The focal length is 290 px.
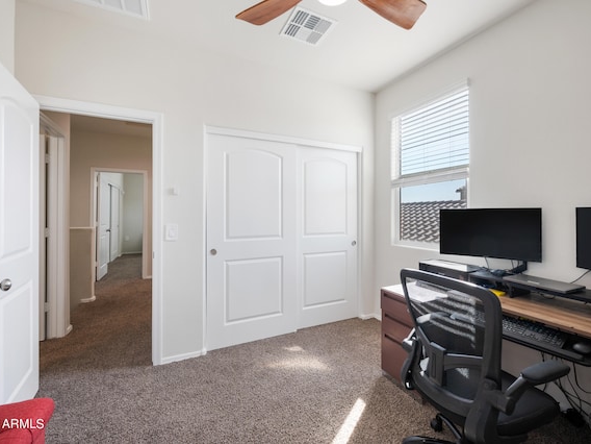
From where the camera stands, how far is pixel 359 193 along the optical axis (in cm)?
349

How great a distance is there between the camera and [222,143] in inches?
109

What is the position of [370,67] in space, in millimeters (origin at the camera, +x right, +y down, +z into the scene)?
(762, -1551, 2911)

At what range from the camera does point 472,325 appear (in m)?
1.16

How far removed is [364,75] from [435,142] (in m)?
1.04

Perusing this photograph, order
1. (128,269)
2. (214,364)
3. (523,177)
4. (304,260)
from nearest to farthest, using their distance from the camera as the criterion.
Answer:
(523,177)
(214,364)
(304,260)
(128,269)

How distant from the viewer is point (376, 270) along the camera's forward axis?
3.54 meters

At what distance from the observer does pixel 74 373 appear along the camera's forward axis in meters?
2.32

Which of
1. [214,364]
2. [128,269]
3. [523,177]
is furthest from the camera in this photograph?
[128,269]

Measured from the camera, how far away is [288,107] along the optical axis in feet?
9.97

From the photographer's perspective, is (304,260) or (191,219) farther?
(304,260)

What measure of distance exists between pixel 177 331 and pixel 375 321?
2147 mm

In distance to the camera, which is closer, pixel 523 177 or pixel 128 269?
pixel 523 177

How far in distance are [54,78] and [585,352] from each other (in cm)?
359

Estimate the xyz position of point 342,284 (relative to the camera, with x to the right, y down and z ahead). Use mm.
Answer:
(565, 732, 3435)

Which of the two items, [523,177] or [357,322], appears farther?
[357,322]

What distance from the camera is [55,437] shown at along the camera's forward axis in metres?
1.66

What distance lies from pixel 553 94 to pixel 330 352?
2578 millimetres

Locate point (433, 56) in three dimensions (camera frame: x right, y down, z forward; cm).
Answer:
(130, -155, 271)

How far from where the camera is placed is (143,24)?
2.33 m

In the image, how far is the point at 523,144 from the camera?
206cm

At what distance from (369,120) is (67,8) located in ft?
9.53

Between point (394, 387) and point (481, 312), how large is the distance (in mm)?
1320
